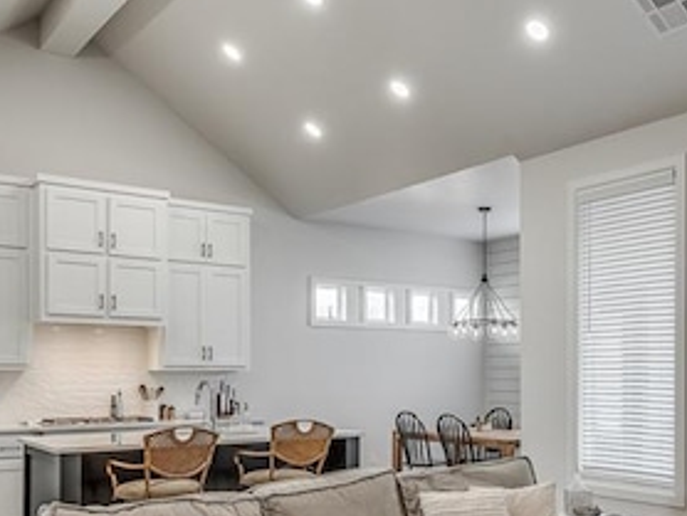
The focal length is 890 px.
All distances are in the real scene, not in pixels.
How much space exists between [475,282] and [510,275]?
0.46 meters

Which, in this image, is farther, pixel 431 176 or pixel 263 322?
pixel 263 322

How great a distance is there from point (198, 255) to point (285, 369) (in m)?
1.55

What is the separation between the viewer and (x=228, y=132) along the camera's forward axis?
874 cm

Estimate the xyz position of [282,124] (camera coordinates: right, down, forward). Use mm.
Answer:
(-502, -1144, 8100)

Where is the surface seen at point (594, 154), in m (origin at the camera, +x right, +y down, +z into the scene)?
(1.74, -0.71, 6.09)

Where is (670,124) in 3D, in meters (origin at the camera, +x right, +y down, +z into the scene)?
(2.08, -0.84, 5.55)

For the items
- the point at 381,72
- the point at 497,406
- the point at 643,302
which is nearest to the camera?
the point at 643,302

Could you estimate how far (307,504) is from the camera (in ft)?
11.8

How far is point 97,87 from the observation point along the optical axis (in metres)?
8.59

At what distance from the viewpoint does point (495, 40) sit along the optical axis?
5.76 meters

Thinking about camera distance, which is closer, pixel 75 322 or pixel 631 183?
pixel 631 183

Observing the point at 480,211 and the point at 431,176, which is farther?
the point at 480,211

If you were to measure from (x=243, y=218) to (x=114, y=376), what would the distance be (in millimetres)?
1936

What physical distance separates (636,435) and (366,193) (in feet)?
12.2

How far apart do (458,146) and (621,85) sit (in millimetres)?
1718

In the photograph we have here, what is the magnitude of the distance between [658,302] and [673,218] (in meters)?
0.54

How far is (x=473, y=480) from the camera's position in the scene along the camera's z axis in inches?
163

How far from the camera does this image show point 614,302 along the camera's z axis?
586 cm

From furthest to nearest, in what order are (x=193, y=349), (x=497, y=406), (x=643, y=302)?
(x=497, y=406)
(x=193, y=349)
(x=643, y=302)

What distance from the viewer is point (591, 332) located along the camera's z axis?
6.02 m

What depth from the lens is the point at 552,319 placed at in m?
6.34

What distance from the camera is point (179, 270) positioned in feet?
27.7
